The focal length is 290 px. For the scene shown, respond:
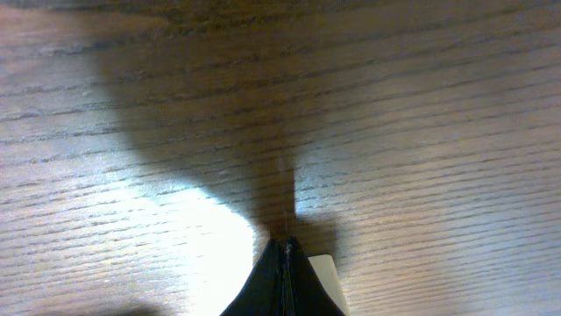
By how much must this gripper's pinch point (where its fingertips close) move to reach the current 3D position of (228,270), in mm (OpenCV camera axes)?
(-18, 8, 11)

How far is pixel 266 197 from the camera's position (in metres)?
0.09

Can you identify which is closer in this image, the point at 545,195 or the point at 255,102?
the point at 255,102

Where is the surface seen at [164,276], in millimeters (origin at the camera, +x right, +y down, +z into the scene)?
(-41, 44, 103)

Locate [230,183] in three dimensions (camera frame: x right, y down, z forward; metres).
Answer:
(-0.013, 0.008, 0.082)

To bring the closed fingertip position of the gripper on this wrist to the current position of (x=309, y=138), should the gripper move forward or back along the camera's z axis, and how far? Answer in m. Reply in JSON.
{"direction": "back", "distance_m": 0.019}

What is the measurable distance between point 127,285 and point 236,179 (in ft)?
0.21

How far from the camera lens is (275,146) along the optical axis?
7.6 cm

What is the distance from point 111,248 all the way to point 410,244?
0.11m

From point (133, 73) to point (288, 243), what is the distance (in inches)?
2.40

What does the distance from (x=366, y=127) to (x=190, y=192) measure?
5.3 centimetres

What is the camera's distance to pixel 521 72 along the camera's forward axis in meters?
0.07

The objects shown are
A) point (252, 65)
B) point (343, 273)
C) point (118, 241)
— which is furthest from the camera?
point (343, 273)

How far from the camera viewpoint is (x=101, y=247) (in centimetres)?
9.1

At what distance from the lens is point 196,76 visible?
63mm

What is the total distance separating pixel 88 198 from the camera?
7.9cm

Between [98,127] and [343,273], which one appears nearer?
[98,127]

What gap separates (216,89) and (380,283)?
112 mm

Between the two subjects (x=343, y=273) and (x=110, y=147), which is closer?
(x=110, y=147)

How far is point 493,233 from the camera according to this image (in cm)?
11.4

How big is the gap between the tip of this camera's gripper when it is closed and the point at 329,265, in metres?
0.02

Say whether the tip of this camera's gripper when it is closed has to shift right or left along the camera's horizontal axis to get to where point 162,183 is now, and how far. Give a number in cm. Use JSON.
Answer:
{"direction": "left", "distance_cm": 3.2}

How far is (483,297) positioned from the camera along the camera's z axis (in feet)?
0.48

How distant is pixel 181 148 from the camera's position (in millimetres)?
73

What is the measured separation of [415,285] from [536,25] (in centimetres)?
11.2

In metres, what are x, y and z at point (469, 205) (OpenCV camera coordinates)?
(0.069, 0.018, 0.102)

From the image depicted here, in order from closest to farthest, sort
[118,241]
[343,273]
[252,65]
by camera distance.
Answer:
[252,65], [118,241], [343,273]
